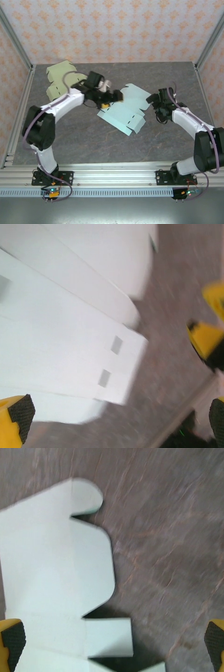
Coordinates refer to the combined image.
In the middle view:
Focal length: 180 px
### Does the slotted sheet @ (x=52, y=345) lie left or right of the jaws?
Left.

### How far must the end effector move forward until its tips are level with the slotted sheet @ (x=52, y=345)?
10.7 centimetres.

